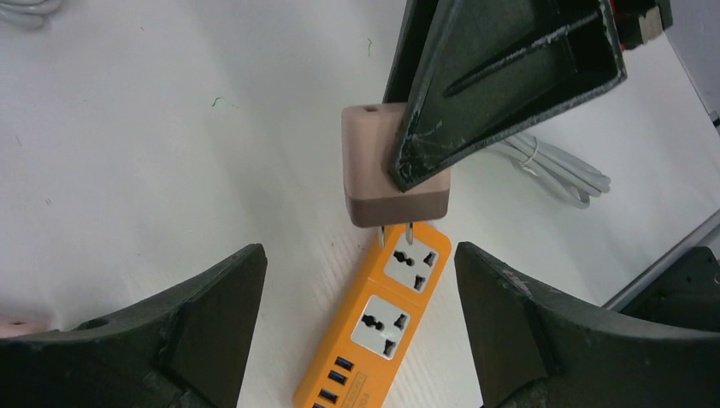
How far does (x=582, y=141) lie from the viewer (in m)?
0.369

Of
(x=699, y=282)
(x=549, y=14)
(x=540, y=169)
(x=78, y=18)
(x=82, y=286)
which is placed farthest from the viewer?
(x=699, y=282)

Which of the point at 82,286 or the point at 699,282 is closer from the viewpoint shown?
the point at 82,286

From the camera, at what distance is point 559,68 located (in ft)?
0.414

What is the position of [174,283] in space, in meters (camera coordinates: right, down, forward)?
(-0.124, 0.053, 0.247)

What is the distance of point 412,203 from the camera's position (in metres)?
0.143

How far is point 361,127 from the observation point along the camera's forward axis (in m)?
0.131

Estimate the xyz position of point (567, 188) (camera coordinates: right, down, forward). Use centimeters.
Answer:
(18.5, -1.4, 32.5)

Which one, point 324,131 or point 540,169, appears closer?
point 324,131

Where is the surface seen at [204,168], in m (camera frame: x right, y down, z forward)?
(-0.111, -0.026, 0.264)

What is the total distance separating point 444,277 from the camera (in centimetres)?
30.2

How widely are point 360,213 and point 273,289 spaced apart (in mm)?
148

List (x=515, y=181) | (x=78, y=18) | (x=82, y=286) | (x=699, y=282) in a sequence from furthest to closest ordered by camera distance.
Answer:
(x=699, y=282) > (x=515, y=181) > (x=78, y=18) > (x=82, y=286)

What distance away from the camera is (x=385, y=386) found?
9.64 inches

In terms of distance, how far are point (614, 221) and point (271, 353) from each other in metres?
0.345

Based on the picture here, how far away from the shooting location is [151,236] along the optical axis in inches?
9.77

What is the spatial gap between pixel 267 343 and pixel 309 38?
0.238 metres

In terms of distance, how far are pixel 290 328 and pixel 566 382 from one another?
0.727 feet

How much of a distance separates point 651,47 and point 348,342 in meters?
0.477

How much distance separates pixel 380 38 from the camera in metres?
0.322

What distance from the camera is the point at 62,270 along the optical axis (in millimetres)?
231

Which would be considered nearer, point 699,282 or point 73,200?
point 73,200

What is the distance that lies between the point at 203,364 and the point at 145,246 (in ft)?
0.616
